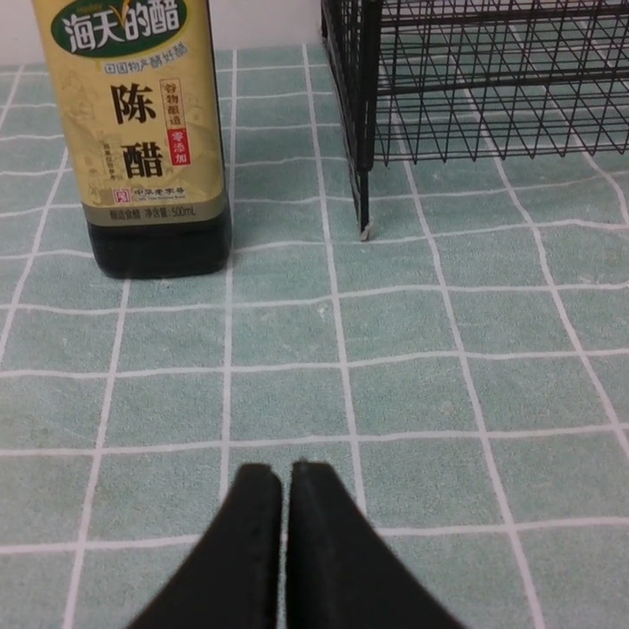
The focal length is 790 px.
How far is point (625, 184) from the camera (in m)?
0.418
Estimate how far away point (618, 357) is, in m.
0.324
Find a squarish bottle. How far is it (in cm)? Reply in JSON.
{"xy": [126, 46], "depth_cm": 29.2}
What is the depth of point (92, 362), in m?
0.328
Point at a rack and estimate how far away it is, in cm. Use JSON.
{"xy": [475, 79], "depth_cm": 50.0}
